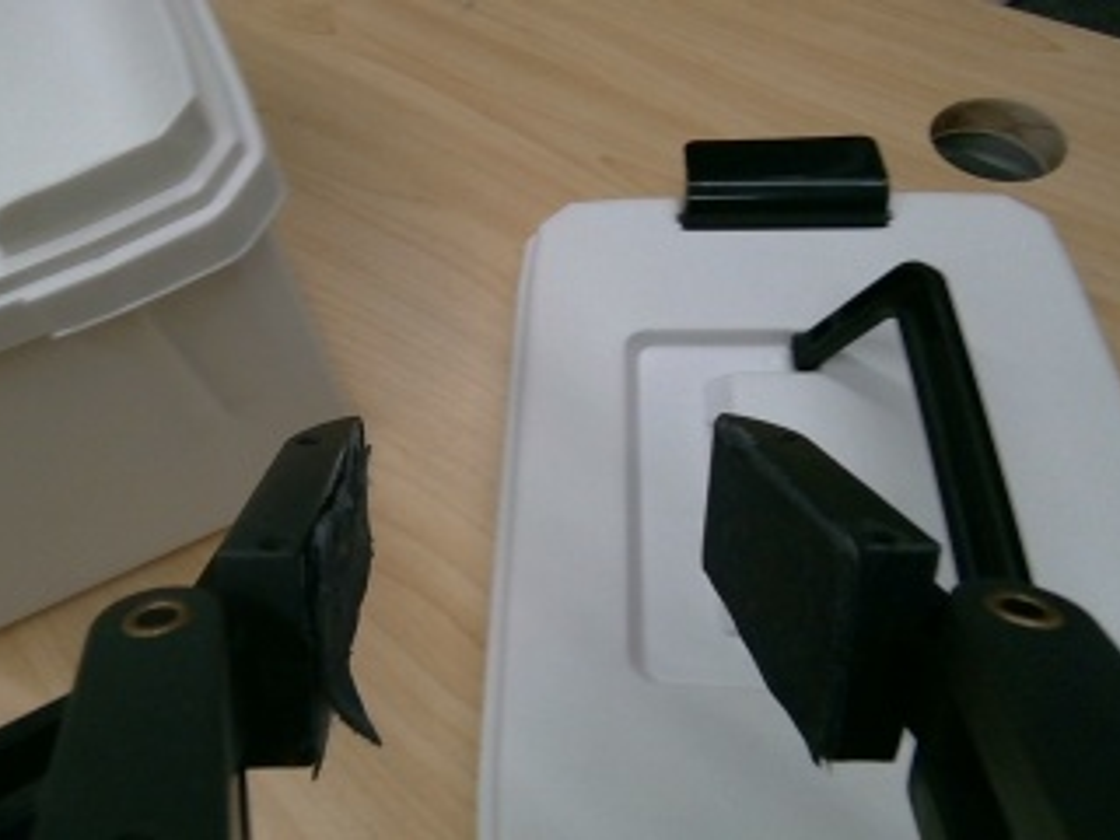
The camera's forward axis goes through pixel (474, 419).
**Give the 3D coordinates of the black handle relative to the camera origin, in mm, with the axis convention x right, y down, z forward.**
99, -5, 160

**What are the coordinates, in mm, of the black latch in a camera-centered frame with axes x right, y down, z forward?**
107, -82, 260

